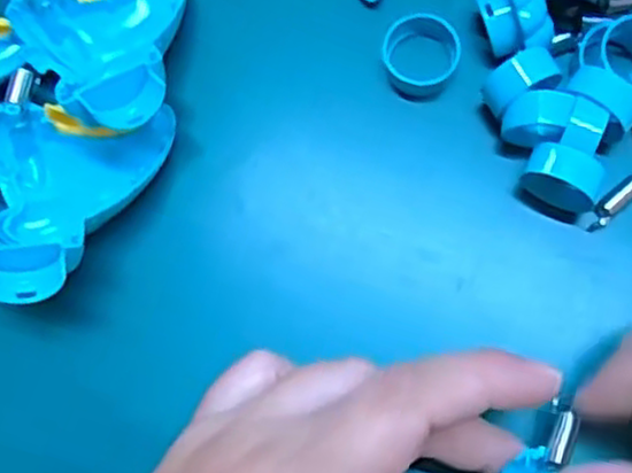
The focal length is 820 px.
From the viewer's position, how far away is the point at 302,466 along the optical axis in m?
0.199

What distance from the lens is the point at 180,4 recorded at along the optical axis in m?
0.273

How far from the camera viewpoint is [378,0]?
11.09 inches

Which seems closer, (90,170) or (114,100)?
(114,100)

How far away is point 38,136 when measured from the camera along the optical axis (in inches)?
10.81

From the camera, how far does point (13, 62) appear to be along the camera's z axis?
0.276 meters

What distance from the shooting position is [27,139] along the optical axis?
27.5cm

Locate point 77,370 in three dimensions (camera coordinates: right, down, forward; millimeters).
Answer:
(-75, 43, 274)

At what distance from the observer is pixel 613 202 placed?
25.7 centimetres

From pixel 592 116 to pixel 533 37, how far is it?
0.109ft

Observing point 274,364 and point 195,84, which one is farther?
point 195,84

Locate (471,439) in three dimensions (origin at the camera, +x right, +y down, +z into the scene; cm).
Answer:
(4.4, 5.7, 23.0)

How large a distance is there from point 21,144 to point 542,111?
0.546 feet

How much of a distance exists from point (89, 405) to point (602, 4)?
0.214 metres

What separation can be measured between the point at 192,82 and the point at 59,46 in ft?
0.145

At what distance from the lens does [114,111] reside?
250 mm

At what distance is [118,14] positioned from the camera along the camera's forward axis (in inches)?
11.24

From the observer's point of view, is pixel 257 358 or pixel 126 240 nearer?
pixel 257 358

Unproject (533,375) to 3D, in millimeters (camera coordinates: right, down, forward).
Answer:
(56, 36, 208)
